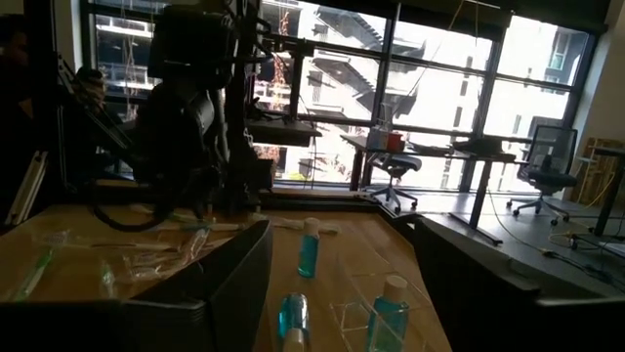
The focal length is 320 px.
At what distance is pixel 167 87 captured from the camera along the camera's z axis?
0.30m

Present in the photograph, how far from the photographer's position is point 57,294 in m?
0.39

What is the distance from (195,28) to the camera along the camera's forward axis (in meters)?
0.33

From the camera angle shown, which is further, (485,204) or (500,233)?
(485,204)

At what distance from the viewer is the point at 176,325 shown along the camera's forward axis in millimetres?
46

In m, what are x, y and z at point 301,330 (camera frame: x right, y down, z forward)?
(-0.019, 0.171, 0.350)

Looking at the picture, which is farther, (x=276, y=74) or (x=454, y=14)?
(x=454, y=14)

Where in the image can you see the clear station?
[367,317]

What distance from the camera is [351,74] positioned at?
3.75 meters

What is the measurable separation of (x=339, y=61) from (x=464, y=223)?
7.536 ft

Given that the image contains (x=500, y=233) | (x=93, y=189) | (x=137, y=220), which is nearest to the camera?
(x=137, y=220)

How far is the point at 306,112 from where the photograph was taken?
12.206 ft

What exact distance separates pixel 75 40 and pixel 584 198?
603.9 cm

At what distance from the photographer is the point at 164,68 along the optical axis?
33.1 centimetres

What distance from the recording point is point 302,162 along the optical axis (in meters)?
3.71

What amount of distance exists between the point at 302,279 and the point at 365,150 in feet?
7.23

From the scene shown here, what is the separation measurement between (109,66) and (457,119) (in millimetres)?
4112

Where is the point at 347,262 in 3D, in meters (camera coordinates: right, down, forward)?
(0.051, 0.153, 0.563)
